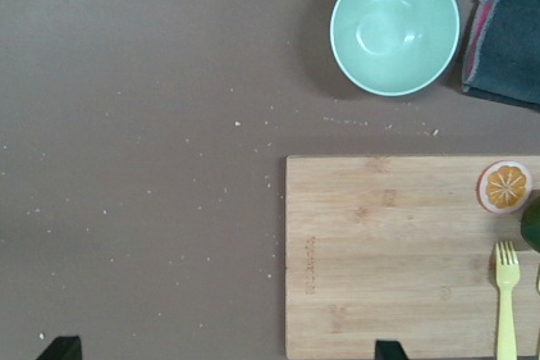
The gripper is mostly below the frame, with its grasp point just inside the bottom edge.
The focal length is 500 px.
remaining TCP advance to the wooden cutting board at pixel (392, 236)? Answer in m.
0.370 m.
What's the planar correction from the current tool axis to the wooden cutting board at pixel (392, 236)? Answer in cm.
Right: 15.2 cm; down: 5.4 cm.
